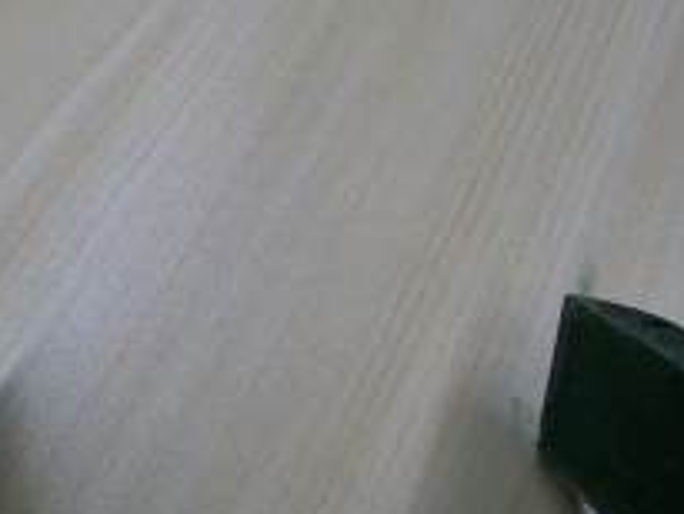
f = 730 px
> How far does the camera sit from the surface at (225, 151)?
12.6 centimeters
> Depth estimate for the surface at (638, 462), please.
8.2 centimeters
> What depth does the camera see the surface at (98, 18) at?
13.8 centimeters
